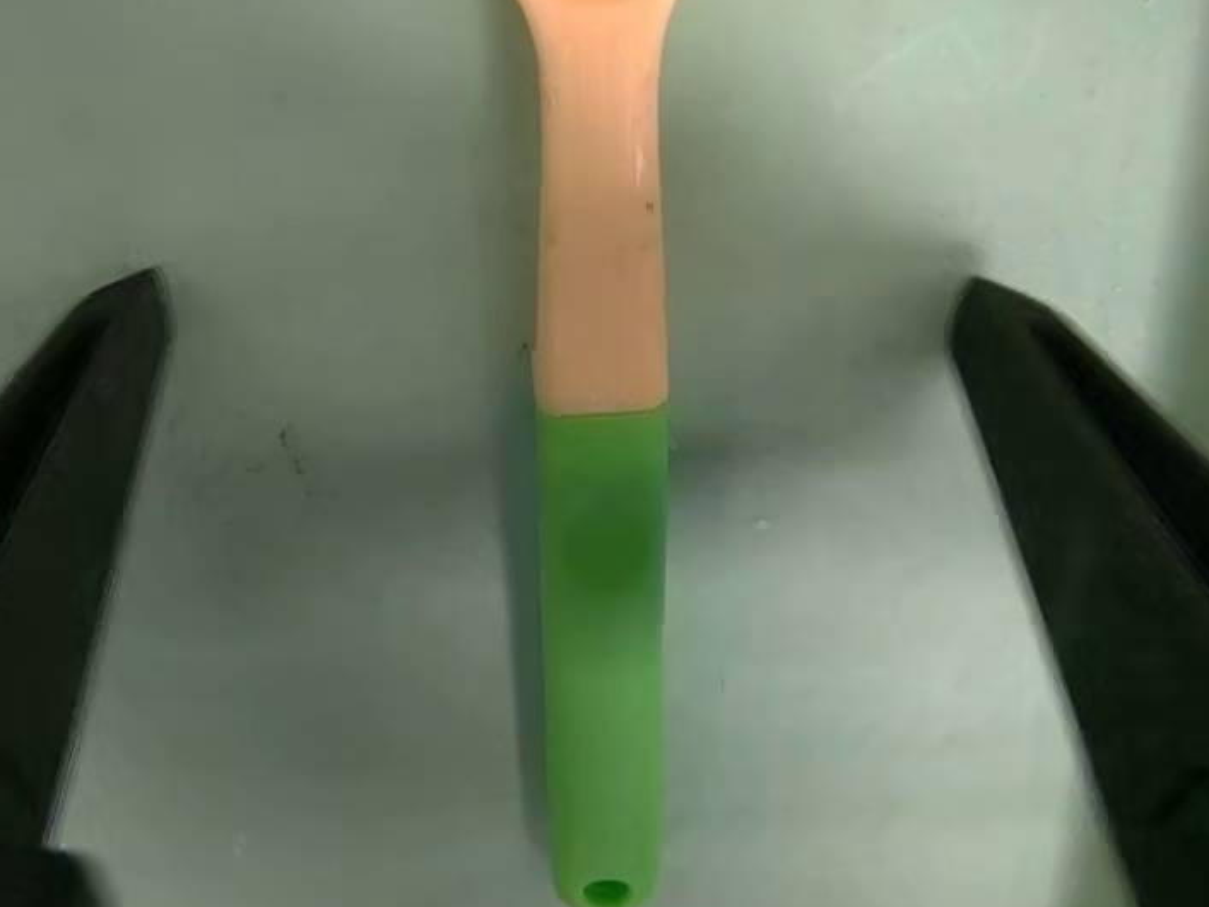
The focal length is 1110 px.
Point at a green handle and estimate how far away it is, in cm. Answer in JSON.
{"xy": [599, 452], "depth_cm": 11.2}
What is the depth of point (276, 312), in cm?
11.9
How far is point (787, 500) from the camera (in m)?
0.129
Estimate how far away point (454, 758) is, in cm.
14.3
